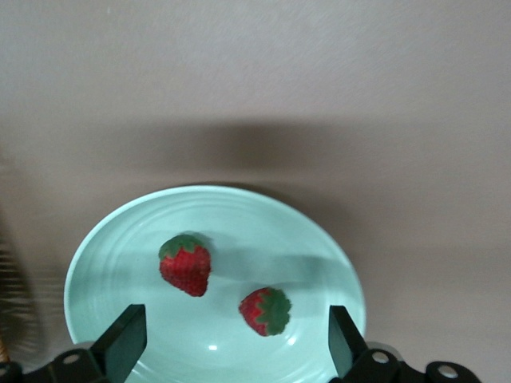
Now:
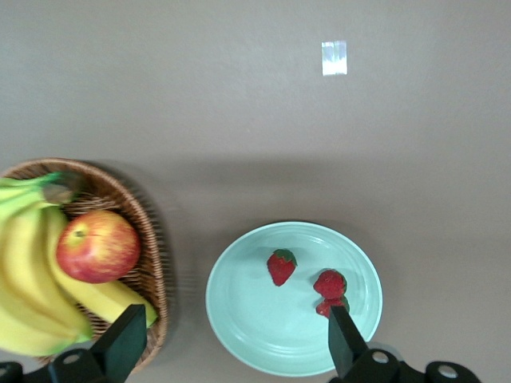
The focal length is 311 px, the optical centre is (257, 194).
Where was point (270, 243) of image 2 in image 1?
[166, 225]
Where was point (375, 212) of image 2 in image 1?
[346, 165]
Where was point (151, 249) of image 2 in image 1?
out of view
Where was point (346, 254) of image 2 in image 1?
[298, 240]
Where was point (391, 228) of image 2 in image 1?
[374, 192]
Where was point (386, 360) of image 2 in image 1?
on the gripper
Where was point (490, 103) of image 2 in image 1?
out of view
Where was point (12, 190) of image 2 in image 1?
out of view
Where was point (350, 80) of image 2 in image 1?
out of view
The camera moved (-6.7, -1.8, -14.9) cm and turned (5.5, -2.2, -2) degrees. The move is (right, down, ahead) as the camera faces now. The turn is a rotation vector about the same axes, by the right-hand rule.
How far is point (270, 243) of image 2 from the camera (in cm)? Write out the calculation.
Same point in image 1: (166, 225)
Lens distortion: small
With the camera's turn undone = (166, 225) rotated by (-5.5, 2.2, 2) degrees = (176, 252)
Disparity in x = 176 - 270 = -94 px
Pixels from centre = 176 - 257 = -81 px
Depth = (focal length · move right - pixels from centre · move ahead) / disparity = (311 · (-6.7) - (-81) · (-14.9)) / (-94) = (-2083.7 - 1206.9) / (-94) = -3290.6 / (-94) = 35.0 cm
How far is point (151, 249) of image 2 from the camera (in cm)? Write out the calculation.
Same point in image 1: out of view, so can't triangulate
Estimated depth ≈ 33.5 cm
